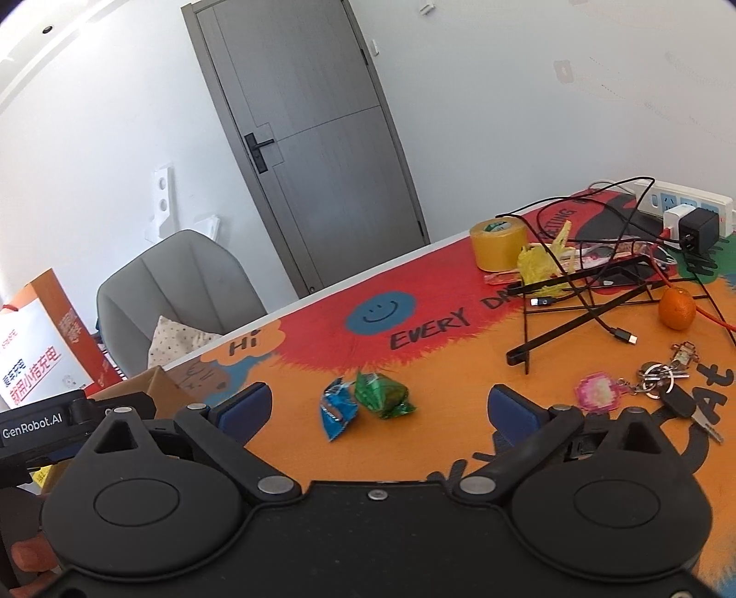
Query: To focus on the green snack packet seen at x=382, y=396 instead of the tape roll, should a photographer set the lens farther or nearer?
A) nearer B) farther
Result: A
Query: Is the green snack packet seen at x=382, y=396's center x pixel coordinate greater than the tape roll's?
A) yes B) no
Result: B
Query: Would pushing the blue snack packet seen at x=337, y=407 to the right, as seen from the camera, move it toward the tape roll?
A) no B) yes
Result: B
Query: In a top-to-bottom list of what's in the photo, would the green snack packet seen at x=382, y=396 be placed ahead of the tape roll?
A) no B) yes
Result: A
